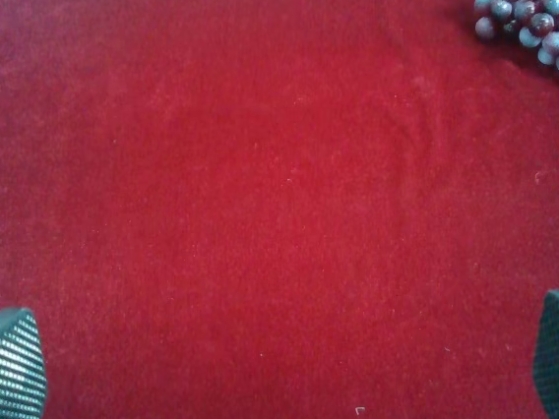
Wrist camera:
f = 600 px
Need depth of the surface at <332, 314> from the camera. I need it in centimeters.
~38.5 centimeters
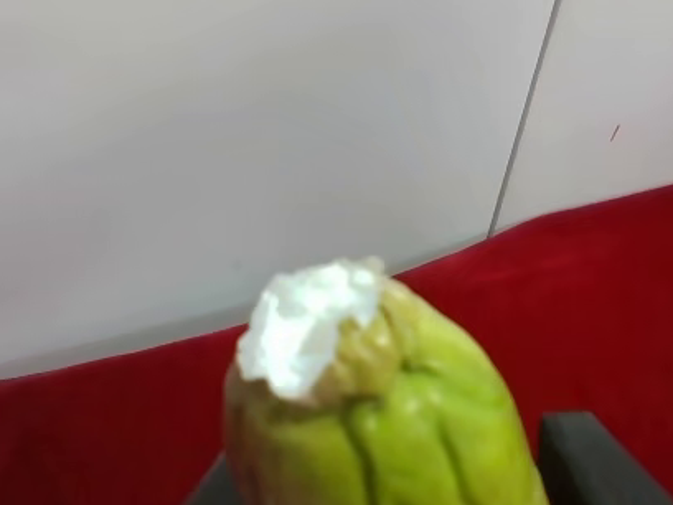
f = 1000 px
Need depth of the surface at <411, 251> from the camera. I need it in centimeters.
~61.2 centimeters
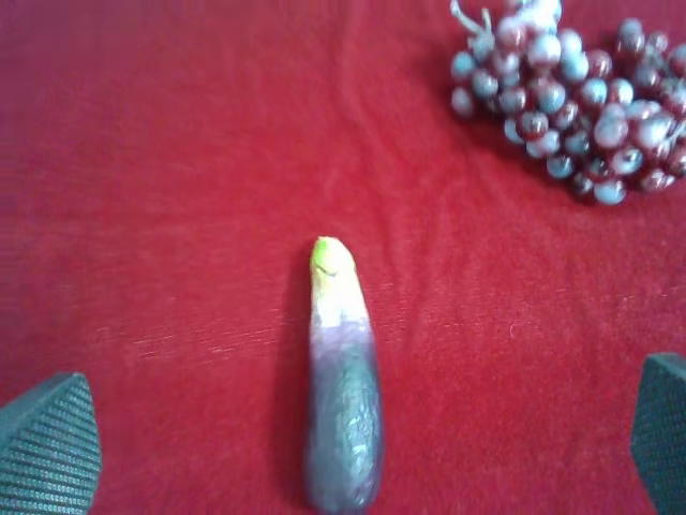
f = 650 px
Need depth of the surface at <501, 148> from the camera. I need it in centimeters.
~43.4 centimeters
